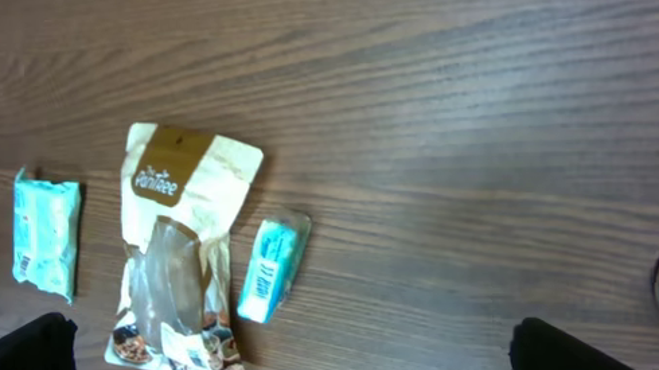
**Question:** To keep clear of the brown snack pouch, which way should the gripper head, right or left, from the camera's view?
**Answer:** right

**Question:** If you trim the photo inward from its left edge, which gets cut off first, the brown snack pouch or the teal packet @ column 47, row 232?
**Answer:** the teal packet

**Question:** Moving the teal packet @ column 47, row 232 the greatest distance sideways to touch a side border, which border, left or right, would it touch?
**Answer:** right

